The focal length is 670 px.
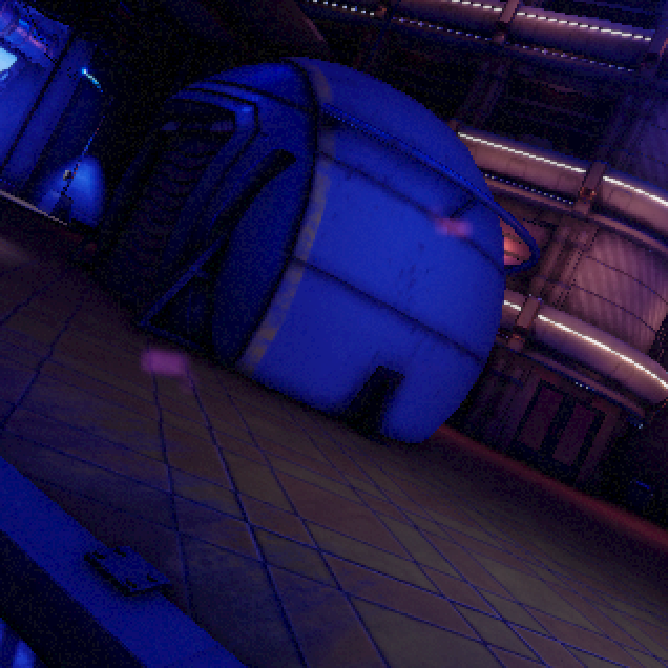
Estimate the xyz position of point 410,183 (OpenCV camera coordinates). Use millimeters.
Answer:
(1090, -2170, 9449)

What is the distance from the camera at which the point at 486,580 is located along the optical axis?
4.97 meters

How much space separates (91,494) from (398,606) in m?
1.66

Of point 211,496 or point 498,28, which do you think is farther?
point 498,28

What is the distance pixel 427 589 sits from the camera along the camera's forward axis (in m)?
4.10

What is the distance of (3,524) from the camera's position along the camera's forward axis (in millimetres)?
2334

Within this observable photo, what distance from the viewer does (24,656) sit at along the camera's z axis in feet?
6.59

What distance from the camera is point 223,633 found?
96.6 inches

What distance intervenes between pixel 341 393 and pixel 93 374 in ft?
15.8

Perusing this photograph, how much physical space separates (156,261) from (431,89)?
1746 cm

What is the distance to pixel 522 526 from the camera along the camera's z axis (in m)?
8.34

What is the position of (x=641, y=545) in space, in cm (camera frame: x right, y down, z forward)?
(606, 410, 1365)

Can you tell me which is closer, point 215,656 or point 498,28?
point 215,656

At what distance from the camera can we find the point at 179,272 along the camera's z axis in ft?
29.0

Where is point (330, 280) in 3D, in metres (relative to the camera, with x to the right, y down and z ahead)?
(-0.04, -0.74, 8.91)

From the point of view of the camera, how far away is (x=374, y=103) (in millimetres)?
9894

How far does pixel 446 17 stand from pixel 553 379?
1336 centimetres

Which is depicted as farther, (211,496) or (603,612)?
(603,612)

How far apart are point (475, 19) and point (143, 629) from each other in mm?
24746

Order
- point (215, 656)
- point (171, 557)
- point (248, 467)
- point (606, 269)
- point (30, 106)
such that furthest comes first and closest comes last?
point (30, 106)
point (606, 269)
point (248, 467)
point (171, 557)
point (215, 656)

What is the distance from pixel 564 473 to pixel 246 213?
16821 mm

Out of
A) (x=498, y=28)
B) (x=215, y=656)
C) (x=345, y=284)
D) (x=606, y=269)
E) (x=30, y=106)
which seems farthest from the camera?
(x=30, y=106)

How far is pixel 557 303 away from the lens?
822 inches
